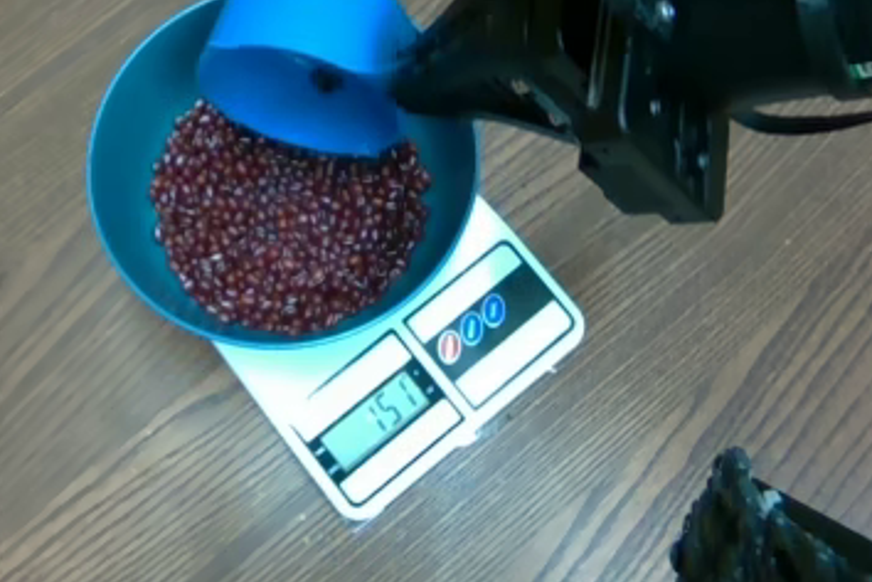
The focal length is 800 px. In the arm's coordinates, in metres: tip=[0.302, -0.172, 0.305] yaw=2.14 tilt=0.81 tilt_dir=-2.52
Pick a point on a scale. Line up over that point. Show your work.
Scale: pixel (380, 398)
Spot straight below the gripper: (352, 515)
Offset right in the image ≈ 0.014 m
Offset up in the image ≈ 0.054 m
Image right, in the arm's axes = (cos(yaw), sin(yaw)) = (cos(2.14), sin(2.14)) = (-0.539, 0.842)
Image up, in the arm's axes = (-sin(yaw), cos(yaw)) = (-0.842, -0.539)
Move = offset right × image right + offset up × image up = 0.014 × (-0.539, 0.842) + 0.054 × (-0.842, -0.539) = (-0.053, -0.017) m
Target = tip + move = (0.302, -0.172) + (-0.053, -0.017) = (0.249, -0.189) m
Distance to move = √((-0.053)² + (-0.017)²) = 0.056 m
Lined up before moving (within 0.02 m)? 0.056 ≥ 0.02, so no
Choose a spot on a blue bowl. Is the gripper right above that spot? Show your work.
Blue bowl: pixel (151, 94)
Spot straight below the gripper: (352, 515)
Offset right in the image ≈ -0.091 m
Offset up in the image ≈ 0.184 m
Image right, in the arm's axes = (cos(yaw), sin(yaw)) = (cos(2.14), sin(2.14)) = (-0.539, 0.842)
Image up, in the arm's axes = (-sin(yaw), cos(yaw)) = (-0.842, -0.539)
Move = offset right × image right + offset up × image up = -0.091 × (-0.539, 0.842) + 0.184 × (-0.842, -0.539) = (-0.106, -0.176) m
Target = tip + move = (0.302, -0.172) + (-0.106, -0.176) = (0.196, -0.348) m
Distance to move = √((-0.106)² + (-0.176)²) = 0.205 m
Lined up (within 0.02 m)? 0.205 ≥ 0.02, so no
